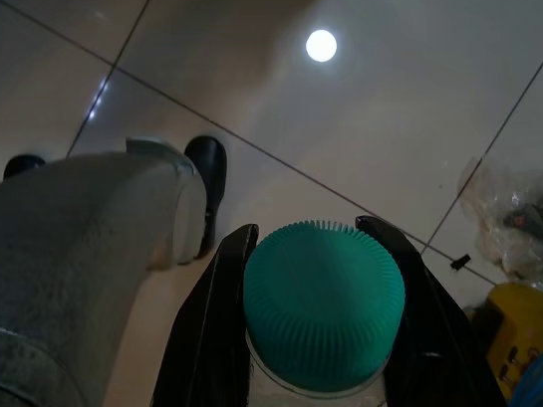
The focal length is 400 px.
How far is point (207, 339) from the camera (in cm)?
6.5
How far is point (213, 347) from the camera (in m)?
0.064
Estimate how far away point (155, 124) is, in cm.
62.9
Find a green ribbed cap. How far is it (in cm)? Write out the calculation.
Pixel: (325, 297)
Edge pixels: (244, 306), (404, 306)
Size in the image = 404 - 244 = 160 px
Real size ≈ 2.7 cm
Depth = focal length × real size / size in the image = 400 × 2.7 / 160 = 6.8 cm
